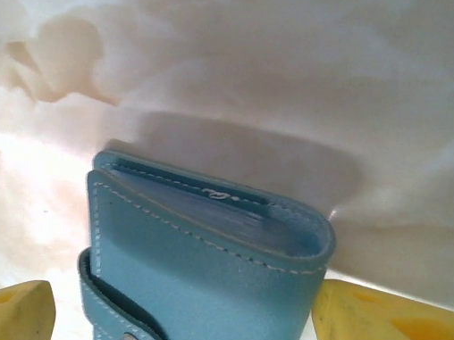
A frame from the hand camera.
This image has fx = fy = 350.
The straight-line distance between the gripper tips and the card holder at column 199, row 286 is 0.2 inches.
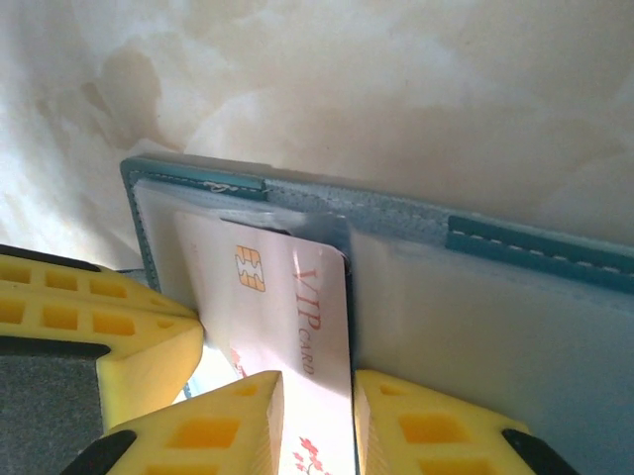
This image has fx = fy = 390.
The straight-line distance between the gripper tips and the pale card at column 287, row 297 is 0.9 inches.
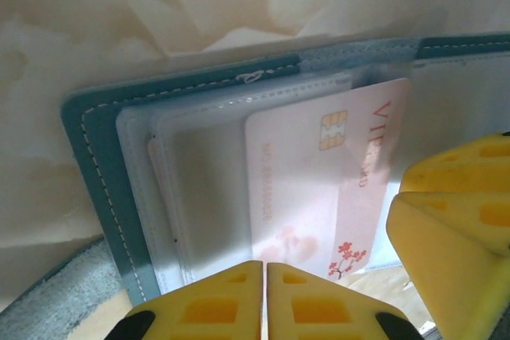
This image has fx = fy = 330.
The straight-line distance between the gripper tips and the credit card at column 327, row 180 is 1.4 inches.
